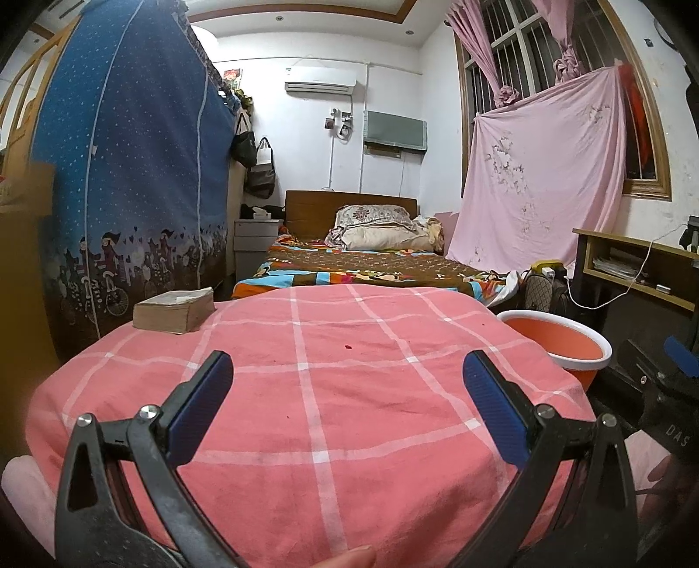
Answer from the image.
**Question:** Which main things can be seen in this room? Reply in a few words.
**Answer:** Bed, pillows, air conditioner, curtains, bags, box, basin, desk

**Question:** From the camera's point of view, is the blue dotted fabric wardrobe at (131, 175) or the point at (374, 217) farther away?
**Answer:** point at (374, 217)

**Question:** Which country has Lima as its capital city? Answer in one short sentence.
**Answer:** Lima is the capital of Peru.

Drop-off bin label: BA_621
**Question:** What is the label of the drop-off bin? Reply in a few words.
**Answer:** BA_621

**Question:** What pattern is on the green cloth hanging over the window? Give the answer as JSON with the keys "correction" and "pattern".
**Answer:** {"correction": "The cloth over the window is pink, not green", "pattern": "floral"}

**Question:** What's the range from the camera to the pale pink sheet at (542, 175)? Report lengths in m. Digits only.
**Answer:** 1.17

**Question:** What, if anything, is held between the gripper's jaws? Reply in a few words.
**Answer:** Nothing, the jaws are open

